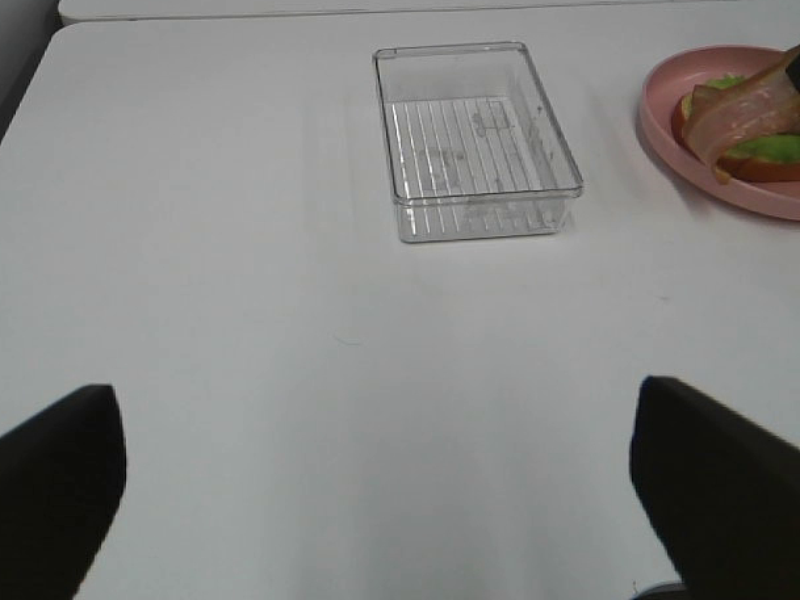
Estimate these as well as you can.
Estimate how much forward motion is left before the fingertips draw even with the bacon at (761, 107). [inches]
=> 13.8 in
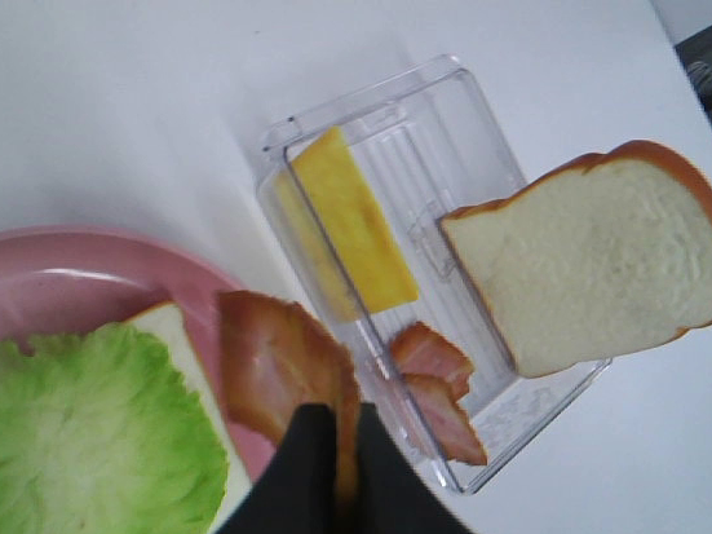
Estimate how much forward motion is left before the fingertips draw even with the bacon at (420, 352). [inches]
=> 8.5 in
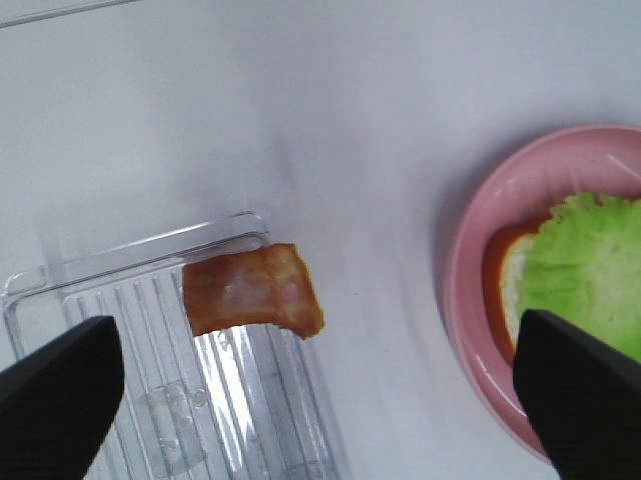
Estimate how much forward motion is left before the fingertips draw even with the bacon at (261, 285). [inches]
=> 6.3 in
